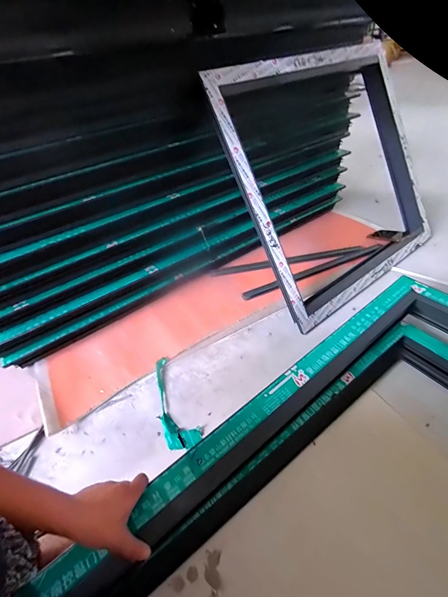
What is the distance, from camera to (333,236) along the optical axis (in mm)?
1187

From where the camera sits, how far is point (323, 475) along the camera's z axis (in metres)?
0.658

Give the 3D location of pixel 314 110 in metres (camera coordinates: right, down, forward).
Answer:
(0.307, -0.636, 0.965)

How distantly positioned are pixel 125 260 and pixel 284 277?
45.8 cm

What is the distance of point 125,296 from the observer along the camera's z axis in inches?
34.67

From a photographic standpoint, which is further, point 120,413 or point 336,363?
point 120,413

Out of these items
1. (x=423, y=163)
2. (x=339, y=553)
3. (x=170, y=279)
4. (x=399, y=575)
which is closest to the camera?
(x=399, y=575)

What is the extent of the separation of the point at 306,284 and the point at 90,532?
831 millimetres

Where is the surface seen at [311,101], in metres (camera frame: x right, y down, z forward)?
(0.290, -0.652, 0.944)

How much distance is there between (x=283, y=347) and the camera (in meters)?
0.807

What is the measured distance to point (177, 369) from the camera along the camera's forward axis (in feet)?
2.522

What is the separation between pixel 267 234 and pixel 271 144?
379 mm

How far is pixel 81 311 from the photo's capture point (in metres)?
0.817

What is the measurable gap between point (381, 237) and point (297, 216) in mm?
337

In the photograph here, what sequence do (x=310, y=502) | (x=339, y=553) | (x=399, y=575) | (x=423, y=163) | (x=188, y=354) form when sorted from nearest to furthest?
(x=399, y=575)
(x=339, y=553)
(x=310, y=502)
(x=188, y=354)
(x=423, y=163)

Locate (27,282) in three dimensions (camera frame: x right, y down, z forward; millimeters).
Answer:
(-486, -39, 703)

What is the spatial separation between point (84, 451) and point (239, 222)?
0.797m

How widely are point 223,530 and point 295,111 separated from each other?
1.113 metres

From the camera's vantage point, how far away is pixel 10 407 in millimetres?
717

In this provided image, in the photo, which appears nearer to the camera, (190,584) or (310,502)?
(190,584)

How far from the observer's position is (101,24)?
0.390 m

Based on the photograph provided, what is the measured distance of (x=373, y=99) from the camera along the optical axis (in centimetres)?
101.1
